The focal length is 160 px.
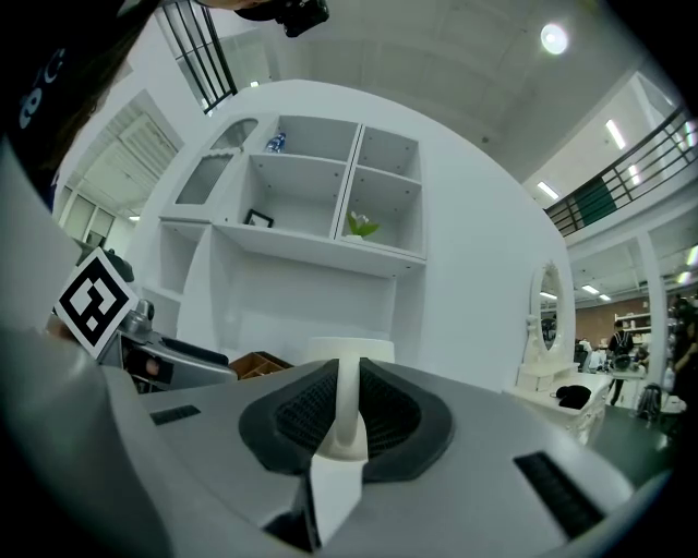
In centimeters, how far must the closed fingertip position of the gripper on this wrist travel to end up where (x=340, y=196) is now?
49.4

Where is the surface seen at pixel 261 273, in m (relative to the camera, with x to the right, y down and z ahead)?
(-0.380, -0.018, 0.662)

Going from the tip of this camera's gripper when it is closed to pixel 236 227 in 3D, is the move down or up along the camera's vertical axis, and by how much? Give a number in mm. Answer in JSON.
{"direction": "up", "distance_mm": 204}

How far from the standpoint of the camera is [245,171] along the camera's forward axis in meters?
0.508

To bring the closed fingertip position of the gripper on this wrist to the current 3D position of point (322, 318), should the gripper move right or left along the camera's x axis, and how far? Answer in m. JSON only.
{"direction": "left", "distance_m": 0.103}

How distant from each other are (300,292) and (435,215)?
2.512 ft

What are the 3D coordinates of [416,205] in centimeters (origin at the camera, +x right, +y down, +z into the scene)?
(25.5, -27.4, 57.5)

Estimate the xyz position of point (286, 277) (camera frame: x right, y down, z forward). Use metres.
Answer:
(-0.266, 0.001, 0.670)

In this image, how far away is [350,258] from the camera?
0.552 m

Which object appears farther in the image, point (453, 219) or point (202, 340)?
point (453, 219)

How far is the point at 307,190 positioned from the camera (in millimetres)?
681

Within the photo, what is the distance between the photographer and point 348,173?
0.515m

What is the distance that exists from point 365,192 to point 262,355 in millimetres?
769

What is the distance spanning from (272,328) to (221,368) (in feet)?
1.813

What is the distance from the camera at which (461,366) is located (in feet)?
2.033

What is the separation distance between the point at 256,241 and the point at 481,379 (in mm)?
1175

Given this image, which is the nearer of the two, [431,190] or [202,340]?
[202,340]

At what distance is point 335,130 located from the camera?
63.0 centimetres

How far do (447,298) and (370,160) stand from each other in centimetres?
79.9

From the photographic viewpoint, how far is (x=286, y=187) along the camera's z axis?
0.676m

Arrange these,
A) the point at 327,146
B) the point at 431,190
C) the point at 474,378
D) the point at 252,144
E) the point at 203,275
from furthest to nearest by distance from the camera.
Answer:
the point at 431,190
the point at 327,146
the point at 474,378
the point at 252,144
the point at 203,275

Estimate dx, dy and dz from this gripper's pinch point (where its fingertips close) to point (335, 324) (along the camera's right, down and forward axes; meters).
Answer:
(-0.050, 0.139, 0.549)

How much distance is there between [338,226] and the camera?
0.470 metres

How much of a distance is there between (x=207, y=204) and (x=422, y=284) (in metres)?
0.742

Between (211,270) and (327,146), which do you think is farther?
(327,146)

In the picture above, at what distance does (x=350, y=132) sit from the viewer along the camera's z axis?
24.93 inches

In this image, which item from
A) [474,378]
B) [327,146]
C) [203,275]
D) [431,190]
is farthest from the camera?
[431,190]
